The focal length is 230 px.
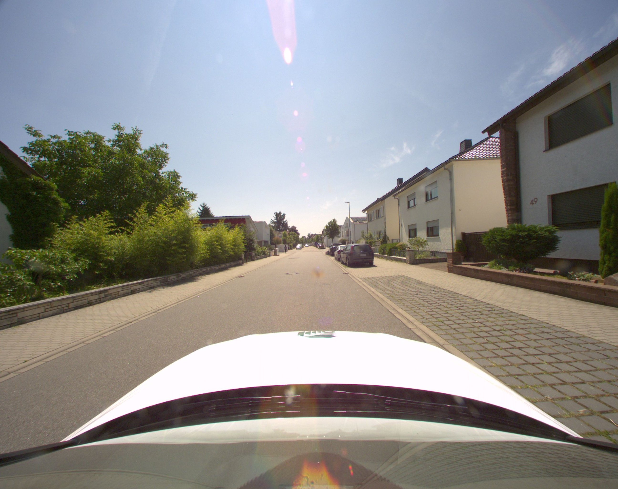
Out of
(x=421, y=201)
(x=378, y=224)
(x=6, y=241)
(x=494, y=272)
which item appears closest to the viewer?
(x=494, y=272)

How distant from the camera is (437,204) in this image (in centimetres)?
1688

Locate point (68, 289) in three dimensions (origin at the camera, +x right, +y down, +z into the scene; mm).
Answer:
(-9059, 1684, 8542)

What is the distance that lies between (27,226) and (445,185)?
842 inches

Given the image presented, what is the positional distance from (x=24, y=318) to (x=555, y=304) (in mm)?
11773

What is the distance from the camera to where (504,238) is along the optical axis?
25.8ft

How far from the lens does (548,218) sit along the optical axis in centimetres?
881

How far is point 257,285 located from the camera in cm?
930

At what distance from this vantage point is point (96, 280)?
30.5ft

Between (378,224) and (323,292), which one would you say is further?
(378,224)

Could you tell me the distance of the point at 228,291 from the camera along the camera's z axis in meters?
8.27

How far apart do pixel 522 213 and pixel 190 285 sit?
47.7 feet

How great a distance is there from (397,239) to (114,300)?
27106 mm

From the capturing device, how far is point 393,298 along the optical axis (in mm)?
6402

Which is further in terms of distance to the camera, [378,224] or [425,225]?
[378,224]

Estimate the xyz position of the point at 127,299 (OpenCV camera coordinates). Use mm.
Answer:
(-5926, 1773, 7361)

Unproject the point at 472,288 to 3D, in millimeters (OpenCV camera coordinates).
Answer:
(4908, 1369, 7115)

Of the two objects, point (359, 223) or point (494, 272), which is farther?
point (359, 223)

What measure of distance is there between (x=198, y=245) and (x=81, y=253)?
432 centimetres

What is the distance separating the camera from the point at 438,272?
1090 cm

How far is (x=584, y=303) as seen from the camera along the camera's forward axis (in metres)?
5.09

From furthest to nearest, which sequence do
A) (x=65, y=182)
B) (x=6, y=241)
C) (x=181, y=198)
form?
(x=181, y=198), (x=65, y=182), (x=6, y=241)

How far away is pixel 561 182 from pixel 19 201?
20.0 m
